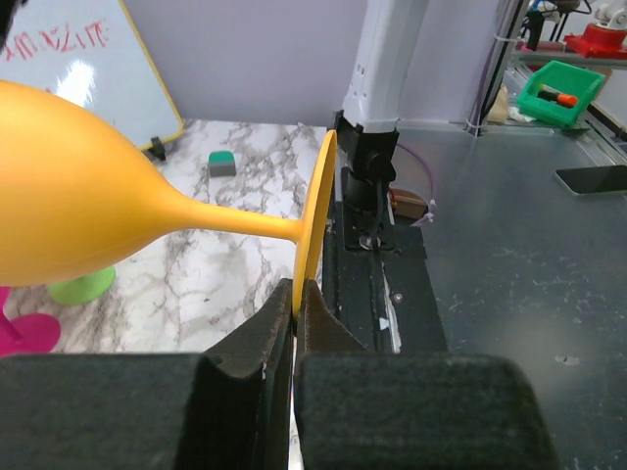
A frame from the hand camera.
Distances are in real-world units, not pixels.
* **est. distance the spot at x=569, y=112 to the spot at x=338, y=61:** 20.4 inches.
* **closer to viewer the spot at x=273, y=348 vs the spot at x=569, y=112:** The spot at x=273, y=348.
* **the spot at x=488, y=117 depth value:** 31.8 inches.
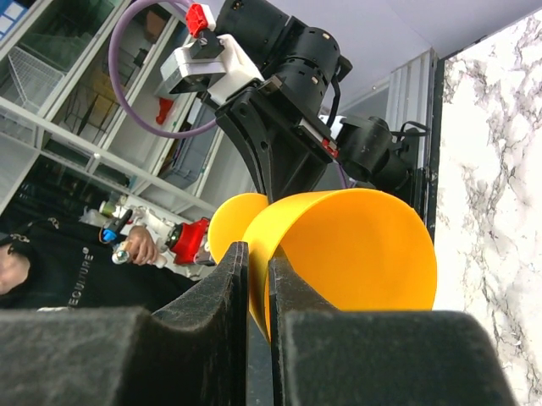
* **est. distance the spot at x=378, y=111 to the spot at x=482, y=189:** 12.6 inches.
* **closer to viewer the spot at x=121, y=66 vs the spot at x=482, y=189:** The spot at x=482, y=189.
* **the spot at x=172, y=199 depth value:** 88.1 inches.
